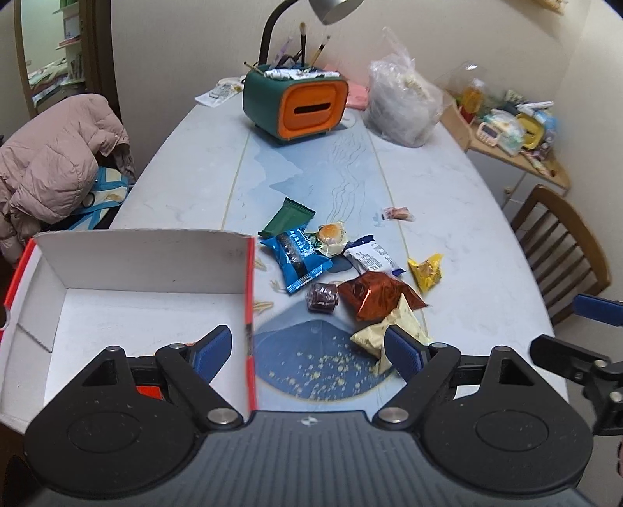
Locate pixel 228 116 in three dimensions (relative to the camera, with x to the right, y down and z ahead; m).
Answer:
(-0.194, -0.348, 0.630)

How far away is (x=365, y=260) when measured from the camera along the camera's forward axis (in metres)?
0.40

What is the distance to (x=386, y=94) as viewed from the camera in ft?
1.94

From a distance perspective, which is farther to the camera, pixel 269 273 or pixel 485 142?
pixel 485 142

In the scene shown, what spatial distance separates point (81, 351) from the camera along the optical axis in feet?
0.85

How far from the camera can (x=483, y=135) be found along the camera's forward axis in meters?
0.76

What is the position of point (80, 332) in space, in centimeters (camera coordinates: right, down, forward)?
(-28.4, 9.0, 27.3)

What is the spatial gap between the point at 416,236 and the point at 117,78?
1.21m

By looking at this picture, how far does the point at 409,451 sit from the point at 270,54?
3.509ft

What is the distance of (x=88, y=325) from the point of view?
0.28m

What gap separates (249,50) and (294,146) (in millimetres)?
553

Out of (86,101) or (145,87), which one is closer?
(86,101)

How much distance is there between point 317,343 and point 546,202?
0.96 m

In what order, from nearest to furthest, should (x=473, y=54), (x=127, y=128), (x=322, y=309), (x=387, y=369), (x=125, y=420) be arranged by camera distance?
(x=125, y=420), (x=387, y=369), (x=322, y=309), (x=473, y=54), (x=127, y=128)

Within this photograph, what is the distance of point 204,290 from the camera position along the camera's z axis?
0.34 metres

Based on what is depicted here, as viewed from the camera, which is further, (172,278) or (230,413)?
(172,278)

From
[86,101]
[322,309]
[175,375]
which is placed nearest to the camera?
[175,375]

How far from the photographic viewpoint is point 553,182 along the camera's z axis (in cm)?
78.5

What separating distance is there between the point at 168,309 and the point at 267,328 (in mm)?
124

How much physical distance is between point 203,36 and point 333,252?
3.022ft

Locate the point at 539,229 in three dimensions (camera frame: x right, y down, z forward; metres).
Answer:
(0.846, -0.112, 0.815)

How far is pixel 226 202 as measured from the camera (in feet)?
1.46

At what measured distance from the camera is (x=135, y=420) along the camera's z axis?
5.2 cm
